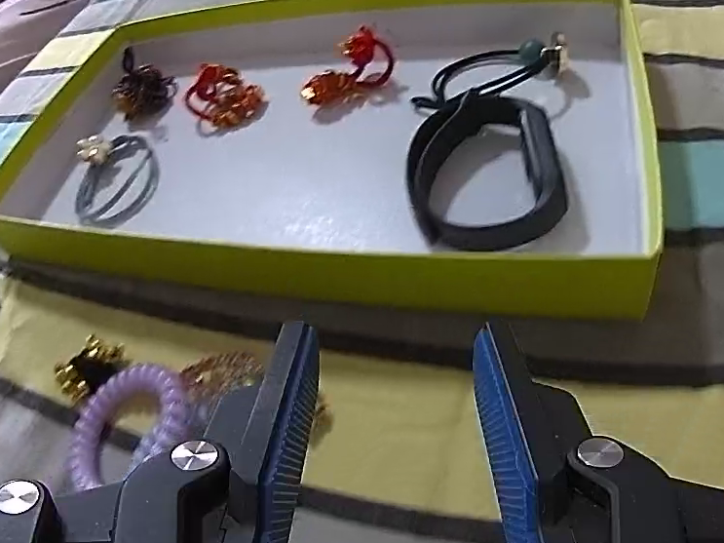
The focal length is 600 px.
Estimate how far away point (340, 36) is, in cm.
29.5
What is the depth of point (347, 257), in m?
0.17
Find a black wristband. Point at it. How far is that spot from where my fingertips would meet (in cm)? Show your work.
Where the fingertips would meet: at (395, 356), depth ≈ 12.9 cm
Black wristband: at (469, 114), depth ≈ 22.6 cm
Forward = object depth - fingertip depth = 22.6 - 12.9 = 9.7 cm
Right of the fingertips ≈ 2.9 cm
Down from the fingertips ≈ -6.5 cm
Distance = sqrt(forward^2 + right^2 + down^2) = sqrt(9.7^2 + 2.9^2 + (-6.5)^2) = 12.0 cm
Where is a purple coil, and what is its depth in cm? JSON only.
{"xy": [149, 378], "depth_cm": 17.9}
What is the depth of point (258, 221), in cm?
22.9
